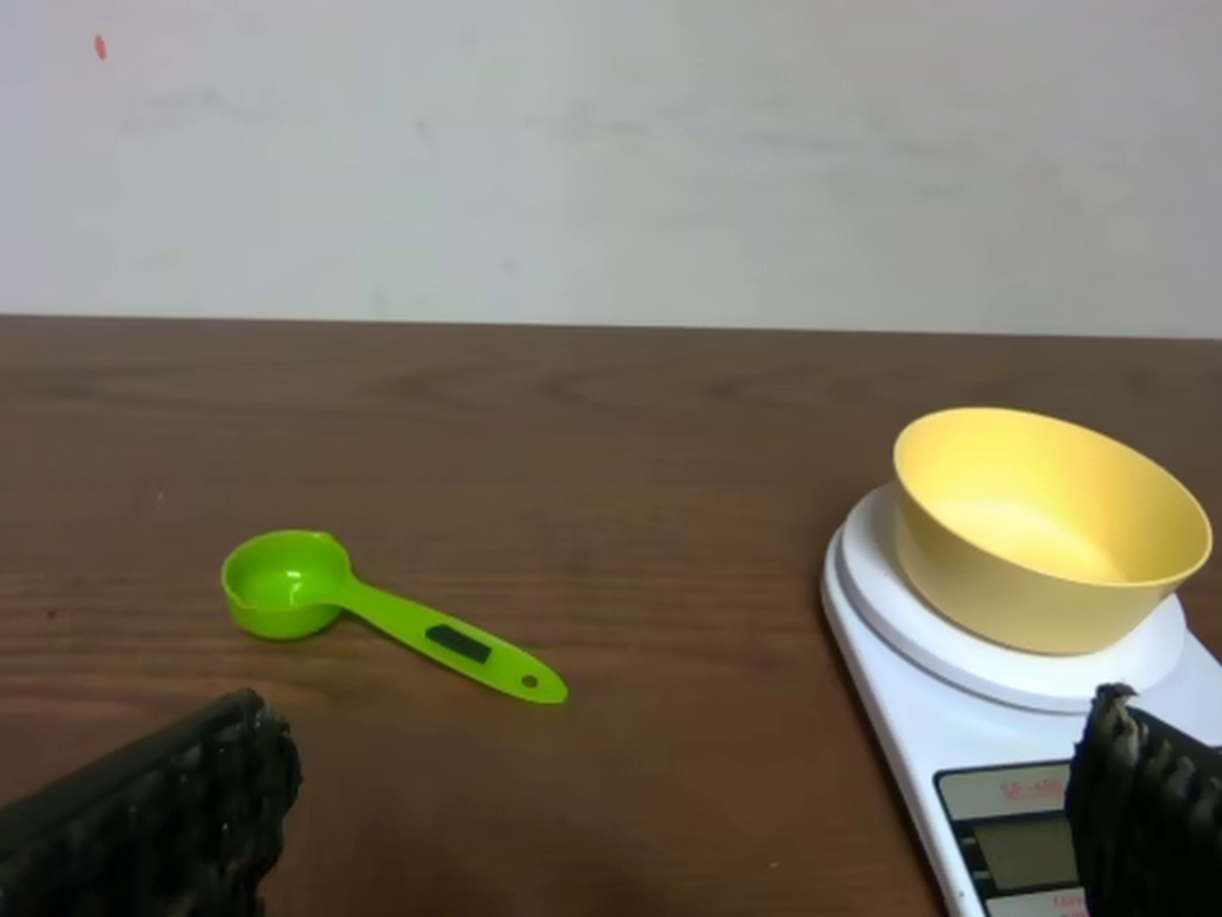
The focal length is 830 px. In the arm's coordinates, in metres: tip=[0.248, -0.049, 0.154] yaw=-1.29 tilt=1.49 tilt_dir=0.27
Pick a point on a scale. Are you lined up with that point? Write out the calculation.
Scale: pixel (889, 689)
Going straight down, the gripper lands: below the image
Error right in the image ≈ 0.086 m
Error up in the image ≈ 0.150 m
Image right, in the arm's axes = (cos(yaw), sin(yaw)) = (cos(-1.29), sin(-1.29)) = (0.277, -0.961)
Image up, in the arm's axes = (-sin(yaw), cos(yaw)) = (0.961, 0.277)
Move = error right * image right + error up * image up = 0.086 * (0.277, -0.961) + 0.150 * (0.961, 0.277) = (0.168, -0.041) m
Target = tip + move = (0.248, -0.049) + (0.168, -0.041) = (0.416, -0.090) m
Length of the move = sqrt(0.168^2 + (-0.041)^2) = 0.173 m
Lined up (within 0.02 m)? 0.173 >= 0.02, so no
